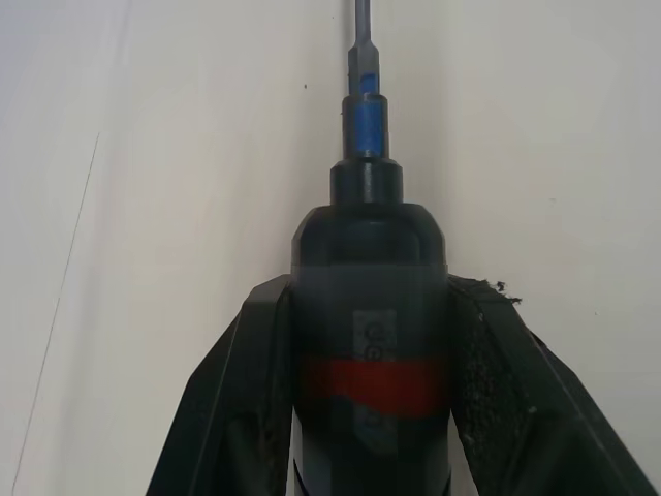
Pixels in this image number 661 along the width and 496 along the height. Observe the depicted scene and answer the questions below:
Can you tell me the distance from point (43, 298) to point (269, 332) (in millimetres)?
150

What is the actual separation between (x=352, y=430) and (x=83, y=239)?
15.0 centimetres

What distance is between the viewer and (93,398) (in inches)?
6.19

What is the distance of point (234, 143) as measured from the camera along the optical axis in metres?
0.156

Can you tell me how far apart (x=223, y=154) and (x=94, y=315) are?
0.084 meters

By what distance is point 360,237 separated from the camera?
0.081 meters

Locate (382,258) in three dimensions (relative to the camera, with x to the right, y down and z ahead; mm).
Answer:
(10, 2, 80)

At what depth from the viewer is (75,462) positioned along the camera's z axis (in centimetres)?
15.4

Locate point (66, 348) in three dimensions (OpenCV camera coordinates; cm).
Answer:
(-10.8, 4.1, 16.5)

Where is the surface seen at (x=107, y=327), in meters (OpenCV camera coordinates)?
(-0.089, 0.031, 0.161)

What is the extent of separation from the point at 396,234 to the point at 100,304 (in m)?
0.137

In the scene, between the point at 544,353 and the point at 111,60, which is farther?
the point at 111,60

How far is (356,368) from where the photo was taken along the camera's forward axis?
0.252 feet

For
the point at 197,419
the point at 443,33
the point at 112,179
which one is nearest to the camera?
the point at 197,419

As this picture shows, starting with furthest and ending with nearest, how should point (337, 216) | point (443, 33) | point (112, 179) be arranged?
point (112, 179) → point (443, 33) → point (337, 216)

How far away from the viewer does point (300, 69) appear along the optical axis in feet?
0.498

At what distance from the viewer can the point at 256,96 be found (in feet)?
0.513

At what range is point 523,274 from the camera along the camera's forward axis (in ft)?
0.369

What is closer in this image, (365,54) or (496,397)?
(496,397)

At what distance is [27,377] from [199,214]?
0.334 feet

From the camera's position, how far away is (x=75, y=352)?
0.535 feet

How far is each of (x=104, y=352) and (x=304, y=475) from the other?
4.43 inches

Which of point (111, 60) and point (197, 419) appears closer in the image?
point (197, 419)
